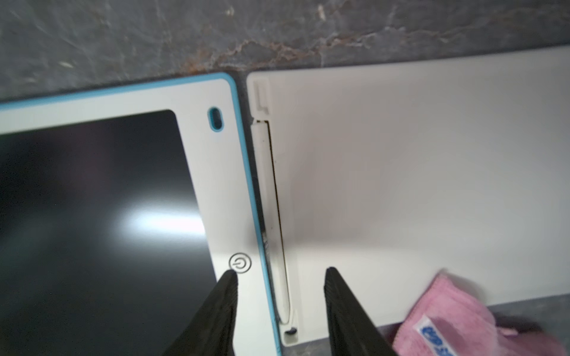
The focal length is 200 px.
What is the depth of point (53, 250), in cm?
10.1
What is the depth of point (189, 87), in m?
0.088
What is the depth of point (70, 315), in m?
0.111
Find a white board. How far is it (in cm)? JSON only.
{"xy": [420, 167], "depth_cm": 10.7}
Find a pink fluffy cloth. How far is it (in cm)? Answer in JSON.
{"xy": [462, 319], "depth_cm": 12.6}
